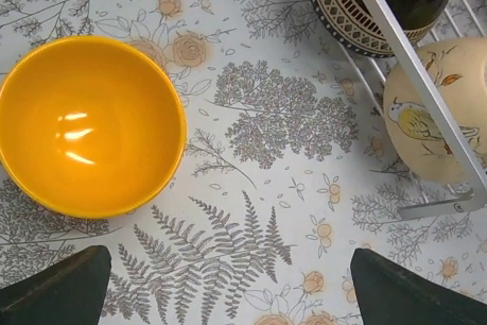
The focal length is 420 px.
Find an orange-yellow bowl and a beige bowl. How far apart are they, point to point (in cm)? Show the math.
Orange-yellow bowl: at (89, 116), depth ≈ 28.3 cm
Beige bowl: at (486, 79), depth ≈ 27.0 cm
Offset across the image ≈ 26.5 cm
Depth offset = 28.3 − 27.0 = 1.3 cm
Straight-line distance = √(offset across the image² + depth offset²) = √(26.5² + 1.3²) = 26.5 cm
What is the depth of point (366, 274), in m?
0.14
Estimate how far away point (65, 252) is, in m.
0.29
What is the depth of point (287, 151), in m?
0.34
